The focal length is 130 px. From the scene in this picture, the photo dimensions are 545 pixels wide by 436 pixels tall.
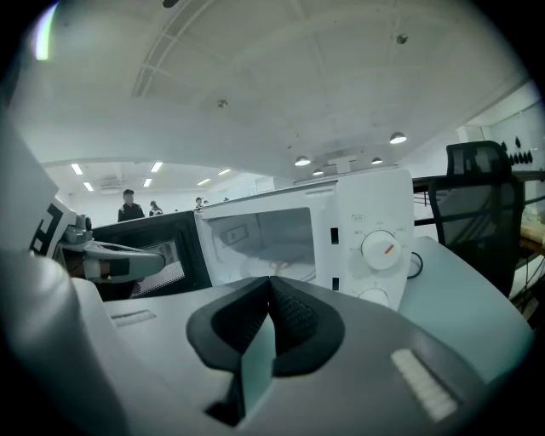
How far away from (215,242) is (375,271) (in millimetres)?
401

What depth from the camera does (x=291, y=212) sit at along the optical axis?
509 millimetres

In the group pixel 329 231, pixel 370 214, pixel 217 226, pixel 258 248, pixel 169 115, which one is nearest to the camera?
pixel 370 214

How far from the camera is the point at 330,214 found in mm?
175

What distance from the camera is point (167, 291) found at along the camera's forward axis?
26.3 centimetres

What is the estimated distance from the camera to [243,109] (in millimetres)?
2285

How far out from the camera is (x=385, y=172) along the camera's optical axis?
10.7 centimetres

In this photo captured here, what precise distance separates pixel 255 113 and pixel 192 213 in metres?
3.175

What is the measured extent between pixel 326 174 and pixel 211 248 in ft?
19.714

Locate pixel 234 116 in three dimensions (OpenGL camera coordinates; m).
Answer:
(-0.811, 2.201, -2.371)

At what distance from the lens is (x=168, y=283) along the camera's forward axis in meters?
0.270

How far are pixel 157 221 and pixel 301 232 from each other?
1.540 feet

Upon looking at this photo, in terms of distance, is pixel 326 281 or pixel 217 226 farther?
pixel 217 226

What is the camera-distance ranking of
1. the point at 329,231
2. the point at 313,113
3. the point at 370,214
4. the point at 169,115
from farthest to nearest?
the point at 313,113 → the point at 169,115 → the point at 329,231 → the point at 370,214

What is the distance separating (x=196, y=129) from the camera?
2.217 meters

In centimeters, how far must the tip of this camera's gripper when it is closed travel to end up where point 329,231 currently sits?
12.3

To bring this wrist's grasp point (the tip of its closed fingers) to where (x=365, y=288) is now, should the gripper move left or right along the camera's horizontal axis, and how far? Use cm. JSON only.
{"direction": "right", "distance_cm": 12.9}

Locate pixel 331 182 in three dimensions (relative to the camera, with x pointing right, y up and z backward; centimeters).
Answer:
(8.4, 4.7, -16.7)

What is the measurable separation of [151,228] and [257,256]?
1.153 ft

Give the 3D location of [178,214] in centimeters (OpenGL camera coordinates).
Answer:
(-23.9, 0.4, -29.0)

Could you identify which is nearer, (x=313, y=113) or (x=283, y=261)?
(x=283, y=261)

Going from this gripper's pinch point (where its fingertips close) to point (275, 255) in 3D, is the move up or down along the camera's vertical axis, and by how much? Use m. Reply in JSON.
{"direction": "down", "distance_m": 0.095}

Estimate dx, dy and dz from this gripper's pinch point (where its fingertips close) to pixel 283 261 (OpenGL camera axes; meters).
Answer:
(0.049, -0.100, -0.306)

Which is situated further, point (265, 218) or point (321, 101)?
point (321, 101)

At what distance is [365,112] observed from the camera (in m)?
2.274

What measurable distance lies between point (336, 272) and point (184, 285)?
1.268 feet

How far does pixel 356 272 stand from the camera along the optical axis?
0.138 meters
